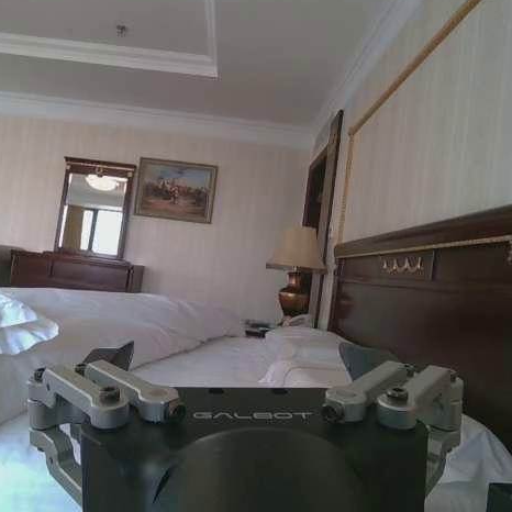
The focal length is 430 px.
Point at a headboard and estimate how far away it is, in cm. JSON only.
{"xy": [431, 292], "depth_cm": 138.2}
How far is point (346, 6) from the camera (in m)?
2.377
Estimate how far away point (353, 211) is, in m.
2.541
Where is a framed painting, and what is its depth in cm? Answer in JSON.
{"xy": [174, 190], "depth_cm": 430.7}
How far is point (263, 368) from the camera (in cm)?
170.1
